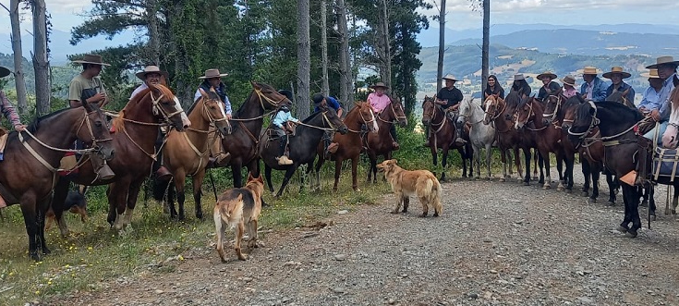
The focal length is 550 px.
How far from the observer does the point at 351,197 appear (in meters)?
12.8

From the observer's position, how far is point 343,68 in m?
23.2

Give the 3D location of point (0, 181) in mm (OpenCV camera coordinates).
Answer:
(-5173, 434, 8690)

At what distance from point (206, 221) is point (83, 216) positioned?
3.19m

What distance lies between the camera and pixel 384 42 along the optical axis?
91.2 feet

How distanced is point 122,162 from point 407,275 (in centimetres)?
571

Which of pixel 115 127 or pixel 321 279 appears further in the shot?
pixel 115 127

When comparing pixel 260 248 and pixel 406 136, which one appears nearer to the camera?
pixel 260 248

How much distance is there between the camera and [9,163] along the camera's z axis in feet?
28.3

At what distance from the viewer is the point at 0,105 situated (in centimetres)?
878

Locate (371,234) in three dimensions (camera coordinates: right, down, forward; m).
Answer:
(0.54, 1.35, 9.12)

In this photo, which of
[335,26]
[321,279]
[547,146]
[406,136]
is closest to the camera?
[321,279]

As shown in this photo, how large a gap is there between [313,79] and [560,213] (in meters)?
17.4

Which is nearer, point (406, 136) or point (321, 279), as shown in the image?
point (321, 279)

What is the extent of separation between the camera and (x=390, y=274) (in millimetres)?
7075

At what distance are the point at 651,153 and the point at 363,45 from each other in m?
23.8

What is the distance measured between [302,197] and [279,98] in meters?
2.46

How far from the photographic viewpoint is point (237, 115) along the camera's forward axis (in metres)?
12.3

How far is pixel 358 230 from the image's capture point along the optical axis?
30.9 feet

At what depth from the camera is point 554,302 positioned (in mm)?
6129

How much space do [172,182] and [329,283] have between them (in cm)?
608

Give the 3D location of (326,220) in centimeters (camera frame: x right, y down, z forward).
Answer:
(-24, 127, 1039)

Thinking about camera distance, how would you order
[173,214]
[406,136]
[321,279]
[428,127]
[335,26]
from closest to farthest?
[321,279] < [173,214] < [428,127] < [406,136] < [335,26]
